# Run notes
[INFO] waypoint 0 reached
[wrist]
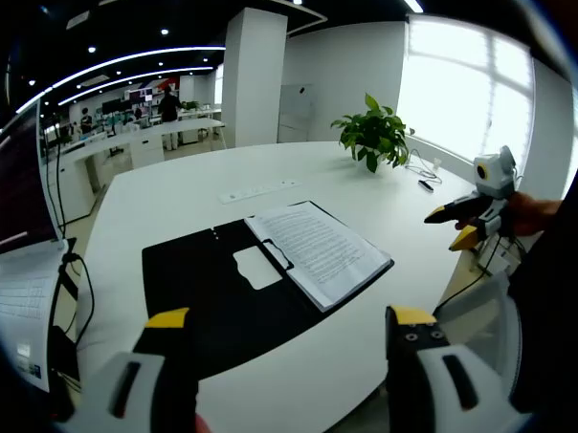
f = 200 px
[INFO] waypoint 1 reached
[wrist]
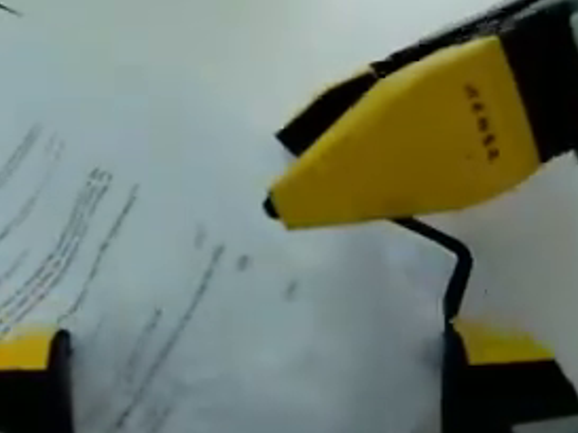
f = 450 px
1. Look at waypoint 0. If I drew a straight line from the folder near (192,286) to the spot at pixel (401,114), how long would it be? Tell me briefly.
Straight line: 274.2 centimetres.
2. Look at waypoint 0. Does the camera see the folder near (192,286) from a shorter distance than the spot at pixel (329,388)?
Nope.
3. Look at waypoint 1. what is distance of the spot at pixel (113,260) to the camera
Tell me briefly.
About 14.1 centimetres from the camera.
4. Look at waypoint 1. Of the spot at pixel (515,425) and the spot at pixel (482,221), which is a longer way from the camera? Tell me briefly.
The spot at pixel (482,221), I'd say.
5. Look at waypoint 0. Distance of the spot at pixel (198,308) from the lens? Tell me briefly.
About 28.5 centimetres from the camera.
